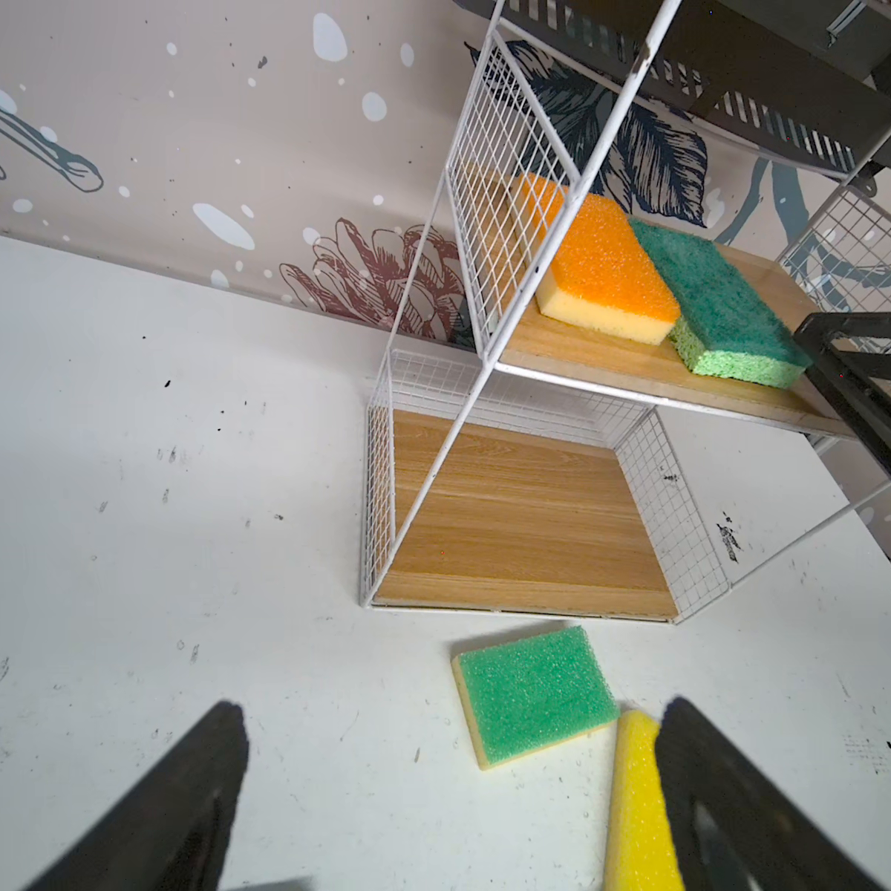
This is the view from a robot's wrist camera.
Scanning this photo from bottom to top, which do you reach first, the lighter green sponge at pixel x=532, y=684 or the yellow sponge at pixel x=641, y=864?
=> the yellow sponge
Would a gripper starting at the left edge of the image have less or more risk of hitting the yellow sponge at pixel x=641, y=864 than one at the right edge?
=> less
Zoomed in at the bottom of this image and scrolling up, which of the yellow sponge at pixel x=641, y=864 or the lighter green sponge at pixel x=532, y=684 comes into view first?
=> the yellow sponge
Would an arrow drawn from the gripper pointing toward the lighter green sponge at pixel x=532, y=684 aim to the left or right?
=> right
